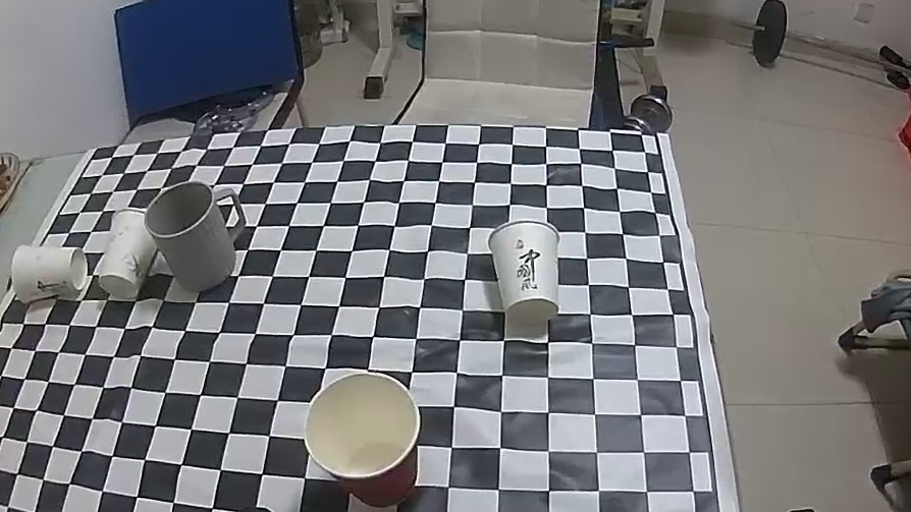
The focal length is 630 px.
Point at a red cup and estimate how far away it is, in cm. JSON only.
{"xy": [364, 419], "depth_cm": 49.3}
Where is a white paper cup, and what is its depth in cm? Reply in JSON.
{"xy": [522, 244], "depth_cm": 64.2}
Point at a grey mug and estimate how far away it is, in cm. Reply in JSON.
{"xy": [188, 226], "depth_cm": 65.2}
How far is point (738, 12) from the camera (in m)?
2.439
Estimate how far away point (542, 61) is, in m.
1.389
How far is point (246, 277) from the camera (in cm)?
68.9
